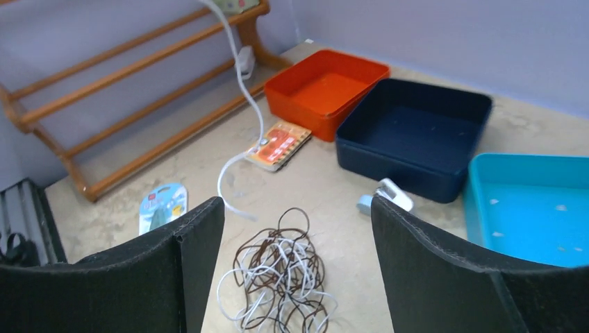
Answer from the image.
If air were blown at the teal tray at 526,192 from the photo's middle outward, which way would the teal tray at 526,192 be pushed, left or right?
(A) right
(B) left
(A)
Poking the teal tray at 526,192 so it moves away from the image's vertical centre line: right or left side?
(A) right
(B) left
(B)
